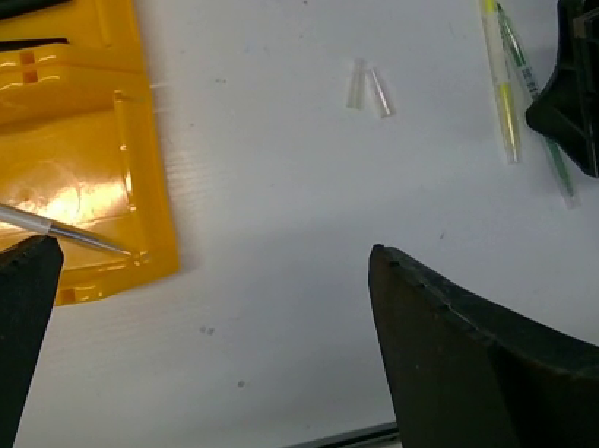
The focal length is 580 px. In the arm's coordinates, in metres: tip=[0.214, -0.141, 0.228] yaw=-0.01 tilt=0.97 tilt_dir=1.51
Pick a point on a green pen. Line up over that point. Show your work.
Green pen: pixel (560, 170)
Going straight down, the gripper lands at: (195, 245)
Error right in the image: about 0.243 m
Error up in the image: about 0.052 m
Image right, in the arm's axes = (cos(yaw), sin(yaw)) = (cos(-0.01), sin(-0.01)) = (1.000, -0.010)
Image up, in the arm's axes = (-sin(yaw), cos(yaw)) = (0.010, 1.000)
Move = error right * image right + error up * image up = 0.243 * (1.000, -0.010) + 0.052 * (0.010, 1.000) = (0.244, 0.050) m
Goal = tip + move = (0.214, -0.141) + (0.244, 0.050) = (0.458, -0.091) m
Length of the move = sqrt(0.244^2 + 0.050^2) = 0.249 m
Already lined up (within 0.02 m)? 0.249 >= 0.02, so no
